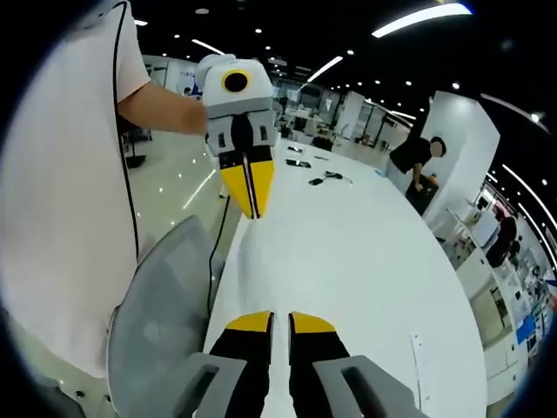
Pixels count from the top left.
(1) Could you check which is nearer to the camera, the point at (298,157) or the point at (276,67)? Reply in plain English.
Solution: Out of the point at (298,157) and the point at (276,67), closest to the camera is the point at (298,157).
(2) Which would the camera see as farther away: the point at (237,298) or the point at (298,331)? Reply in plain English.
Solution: From the camera's viewpoint, the farther of the point at (237,298) and the point at (298,331) is the point at (237,298).
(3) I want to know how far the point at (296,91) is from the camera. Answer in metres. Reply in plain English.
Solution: In this image, the depth of the point at (296,91) is roughly 5.08 m.
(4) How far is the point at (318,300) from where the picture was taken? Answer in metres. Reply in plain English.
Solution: The point at (318,300) lies at roughly 0.44 m from the camera.
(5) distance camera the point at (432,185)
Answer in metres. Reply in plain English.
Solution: The distance from the camera to the point at (432,185) is 1.94 m.
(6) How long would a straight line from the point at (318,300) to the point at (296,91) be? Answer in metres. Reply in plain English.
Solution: A string stretched from the point at (318,300) to the point at (296,91) would measure 6.62 m.
